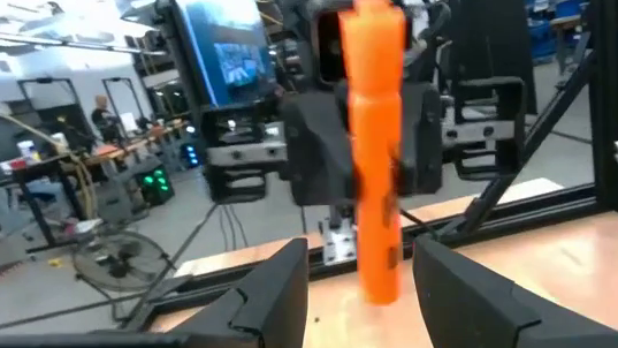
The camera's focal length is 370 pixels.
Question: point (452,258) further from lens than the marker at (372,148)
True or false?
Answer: false

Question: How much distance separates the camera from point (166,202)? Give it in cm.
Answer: 458.6 centimetres

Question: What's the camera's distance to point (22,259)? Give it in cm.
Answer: 376.6 centimetres

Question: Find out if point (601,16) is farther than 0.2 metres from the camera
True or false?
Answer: true

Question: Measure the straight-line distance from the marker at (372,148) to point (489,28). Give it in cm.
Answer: 398.7 centimetres

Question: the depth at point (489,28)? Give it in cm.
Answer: 347.6 centimetres

